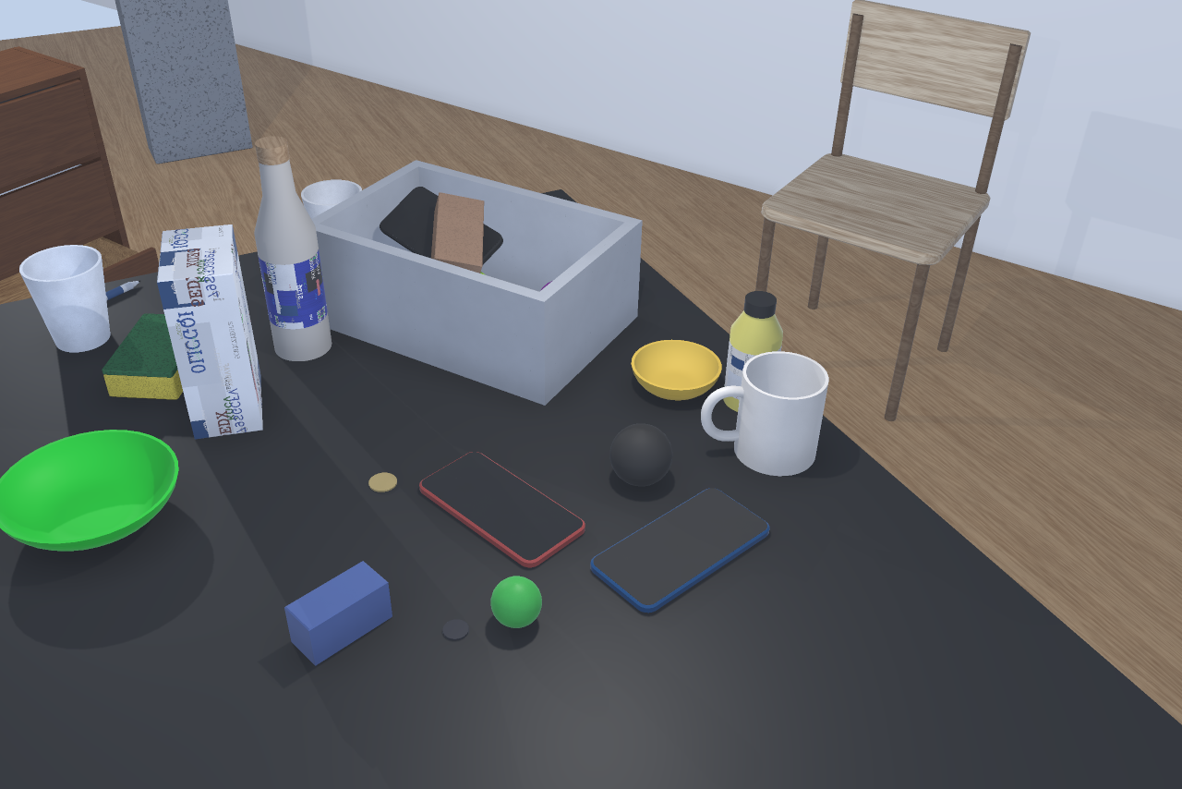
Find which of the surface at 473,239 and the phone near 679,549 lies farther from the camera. the surface at 473,239
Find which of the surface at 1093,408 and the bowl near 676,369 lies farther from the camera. the surface at 1093,408
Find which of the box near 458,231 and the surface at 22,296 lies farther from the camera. the surface at 22,296
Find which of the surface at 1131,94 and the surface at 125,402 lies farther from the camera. the surface at 1131,94
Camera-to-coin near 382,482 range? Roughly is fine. approx. 993 mm
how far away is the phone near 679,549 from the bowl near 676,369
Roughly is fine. approx. 275 mm
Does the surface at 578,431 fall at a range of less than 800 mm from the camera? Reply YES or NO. NO
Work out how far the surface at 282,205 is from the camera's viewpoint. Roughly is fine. approx. 1065 mm
